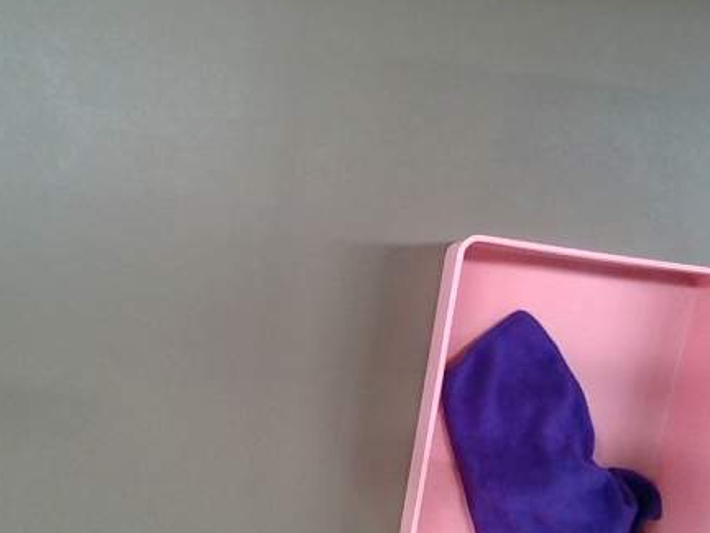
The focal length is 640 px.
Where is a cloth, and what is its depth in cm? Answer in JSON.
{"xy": [567, 515], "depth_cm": 55.6}
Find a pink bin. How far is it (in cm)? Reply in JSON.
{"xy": [666, 344], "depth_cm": 56.2}
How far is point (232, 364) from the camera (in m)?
0.56
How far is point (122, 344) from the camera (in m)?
0.56
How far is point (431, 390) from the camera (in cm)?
50.5
